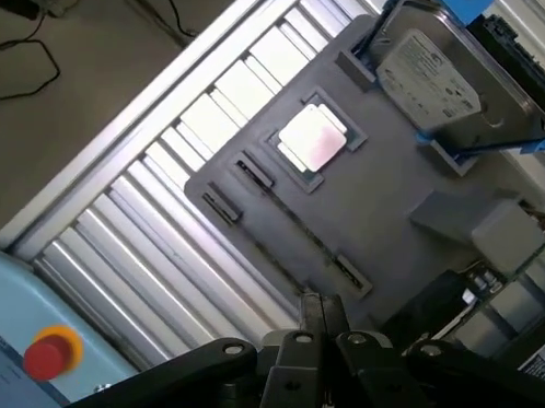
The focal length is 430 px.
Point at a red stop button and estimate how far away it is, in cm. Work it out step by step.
Pixel: (48, 359)
Edge pixels: (37, 340), (59, 374)
Size in the image = sqrt((59 - 37)^2 + (374 - 340)^2) = 40 px
Actual size ≈ 2.9 cm
Distance = focal length * actual size / size in the image = 430 * 2.9 / 40 = 31.2 cm
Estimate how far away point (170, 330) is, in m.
0.36
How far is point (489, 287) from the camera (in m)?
0.28
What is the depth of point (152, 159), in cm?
35.9
